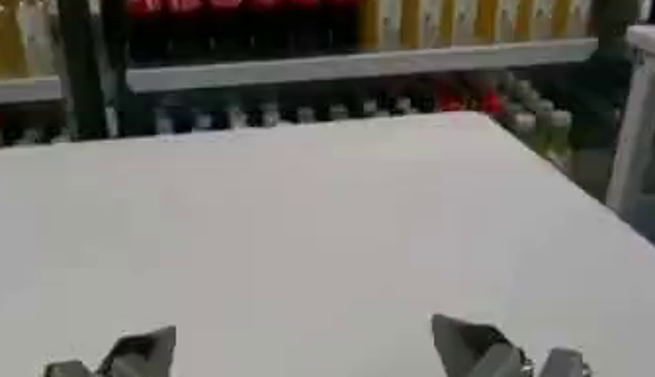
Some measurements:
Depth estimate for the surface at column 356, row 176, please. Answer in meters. 0.604 m
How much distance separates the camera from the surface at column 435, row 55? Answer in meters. 1.209 m
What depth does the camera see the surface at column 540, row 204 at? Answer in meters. 0.559 m
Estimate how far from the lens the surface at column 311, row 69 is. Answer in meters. 1.183 m
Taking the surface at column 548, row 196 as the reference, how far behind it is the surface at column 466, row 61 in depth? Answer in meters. 0.662 m
